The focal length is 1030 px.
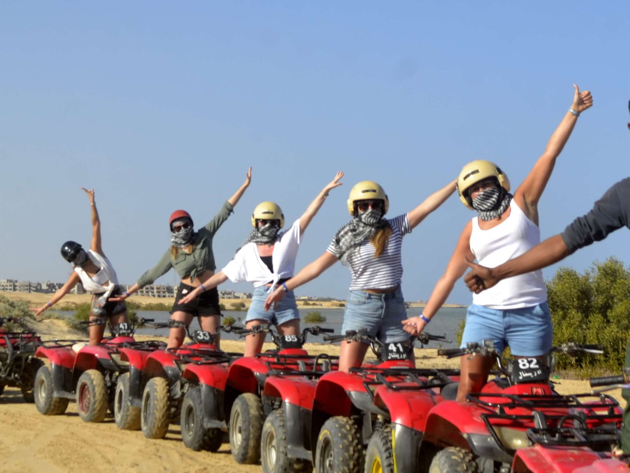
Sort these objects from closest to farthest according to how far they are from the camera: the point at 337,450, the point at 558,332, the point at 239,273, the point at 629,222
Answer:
the point at 629,222, the point at 337,450, the point at 239,273, the point at 558,332

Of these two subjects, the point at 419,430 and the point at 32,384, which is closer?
the point at 419,430

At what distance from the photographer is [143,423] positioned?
37.5 ft

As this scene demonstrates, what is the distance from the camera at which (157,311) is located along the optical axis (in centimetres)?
5631

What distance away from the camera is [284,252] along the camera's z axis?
1005 centimetres

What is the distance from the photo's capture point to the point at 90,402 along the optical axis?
12622 millimetres

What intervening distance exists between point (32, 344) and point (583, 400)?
797cm

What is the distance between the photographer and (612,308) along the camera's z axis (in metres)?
23.6

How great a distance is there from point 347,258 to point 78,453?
3.71m

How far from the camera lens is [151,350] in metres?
11.9

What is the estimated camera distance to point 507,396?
5669mm

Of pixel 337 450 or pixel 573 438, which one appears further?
pixel 337 450

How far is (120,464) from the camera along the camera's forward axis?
9.59 m

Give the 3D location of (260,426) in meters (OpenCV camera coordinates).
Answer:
(-0.50, 1.75, 9.44)

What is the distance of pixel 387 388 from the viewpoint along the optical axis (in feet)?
22.2

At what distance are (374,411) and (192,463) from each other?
333 cm

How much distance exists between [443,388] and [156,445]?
5110mm

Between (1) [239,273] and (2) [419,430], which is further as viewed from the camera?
(1) [239,273]

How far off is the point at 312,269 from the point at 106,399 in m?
5.24

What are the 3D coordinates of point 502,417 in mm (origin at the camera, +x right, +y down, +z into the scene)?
(972, 940, 5307)

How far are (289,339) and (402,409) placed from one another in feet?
11.6

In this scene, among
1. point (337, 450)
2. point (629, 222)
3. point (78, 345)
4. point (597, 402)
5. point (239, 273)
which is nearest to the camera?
point (629, 222)

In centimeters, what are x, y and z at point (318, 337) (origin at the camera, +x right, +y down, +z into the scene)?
(3, 88, 889)
